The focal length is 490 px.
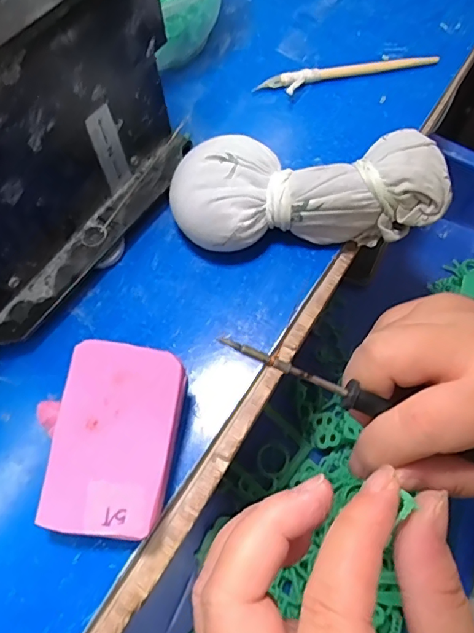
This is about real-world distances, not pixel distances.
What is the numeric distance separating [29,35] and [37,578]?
0.202 meters

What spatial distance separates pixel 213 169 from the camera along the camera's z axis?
0.762 ft

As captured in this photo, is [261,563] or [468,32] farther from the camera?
[468,32]

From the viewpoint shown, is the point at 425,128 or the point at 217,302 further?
the point at 425,128

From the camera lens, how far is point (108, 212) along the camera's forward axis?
9.96 inches

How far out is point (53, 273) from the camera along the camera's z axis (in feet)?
0.789

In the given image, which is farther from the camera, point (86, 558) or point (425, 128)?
point (425, 128)

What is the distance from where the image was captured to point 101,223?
0.251 metres

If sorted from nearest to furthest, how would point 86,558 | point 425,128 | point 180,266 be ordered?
point 86,558 → point 180,266 → point 425,128

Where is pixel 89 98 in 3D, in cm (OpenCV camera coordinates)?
(-6.1, -9.0, 19.9)

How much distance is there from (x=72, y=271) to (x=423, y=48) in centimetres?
26.7

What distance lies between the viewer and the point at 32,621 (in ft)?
0.658

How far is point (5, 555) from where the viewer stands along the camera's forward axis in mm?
210

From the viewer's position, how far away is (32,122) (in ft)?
0.596

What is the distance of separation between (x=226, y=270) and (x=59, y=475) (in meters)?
0.119

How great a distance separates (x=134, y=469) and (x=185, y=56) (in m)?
0.248

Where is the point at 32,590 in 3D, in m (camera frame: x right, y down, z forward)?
(-0.079, 0.106, 0.204)

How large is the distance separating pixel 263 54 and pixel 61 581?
1.019 ft

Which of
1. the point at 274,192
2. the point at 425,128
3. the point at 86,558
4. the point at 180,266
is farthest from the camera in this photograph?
the point at 425,128

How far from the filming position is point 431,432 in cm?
16.4

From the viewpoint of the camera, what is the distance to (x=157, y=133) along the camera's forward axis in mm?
261

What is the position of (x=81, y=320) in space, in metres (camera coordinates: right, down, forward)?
(-0.077, 0.001, 0.248)

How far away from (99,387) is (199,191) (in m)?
0.099
